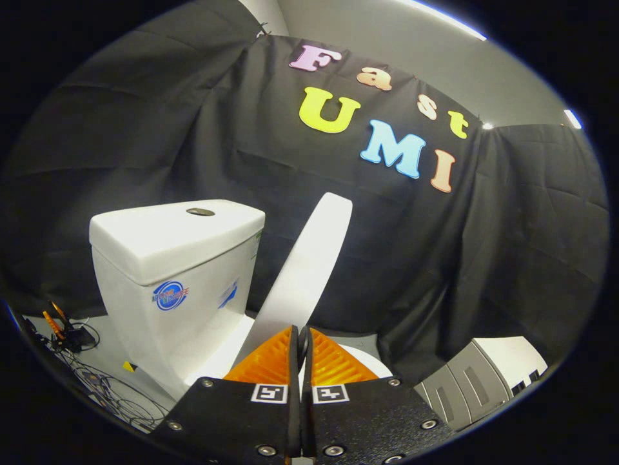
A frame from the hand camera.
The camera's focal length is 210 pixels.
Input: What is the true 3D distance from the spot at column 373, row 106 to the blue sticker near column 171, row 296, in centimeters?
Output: 137.3 centimeters
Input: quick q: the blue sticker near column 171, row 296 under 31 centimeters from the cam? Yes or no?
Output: Yes
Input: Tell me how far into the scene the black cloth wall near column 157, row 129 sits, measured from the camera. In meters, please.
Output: 0.614 meters
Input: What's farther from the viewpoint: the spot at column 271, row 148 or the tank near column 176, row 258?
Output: The spot at column 271, row 148
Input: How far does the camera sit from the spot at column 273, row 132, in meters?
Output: 0.954 meters
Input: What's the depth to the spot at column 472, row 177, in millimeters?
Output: 1044 millimeters
